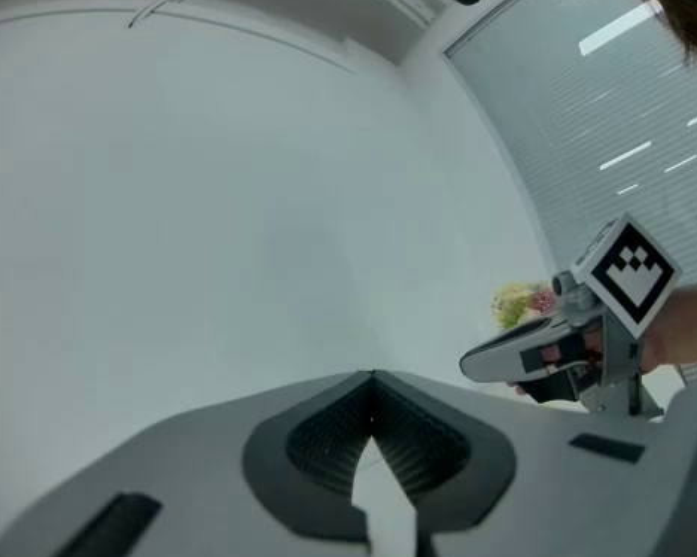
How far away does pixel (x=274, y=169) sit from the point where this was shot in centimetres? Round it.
48 centimeters
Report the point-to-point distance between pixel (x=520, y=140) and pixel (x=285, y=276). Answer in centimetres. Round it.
93 centimeters
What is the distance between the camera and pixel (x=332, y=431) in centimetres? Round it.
7 centimeters
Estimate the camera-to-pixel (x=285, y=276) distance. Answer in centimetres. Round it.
44 centimeters
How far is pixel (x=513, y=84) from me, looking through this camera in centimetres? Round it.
58 centimeters
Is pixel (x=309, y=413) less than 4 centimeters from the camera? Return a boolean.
false
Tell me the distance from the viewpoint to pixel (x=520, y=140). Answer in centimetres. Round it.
61 centimeters
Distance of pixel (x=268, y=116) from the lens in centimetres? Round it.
50 centimeters
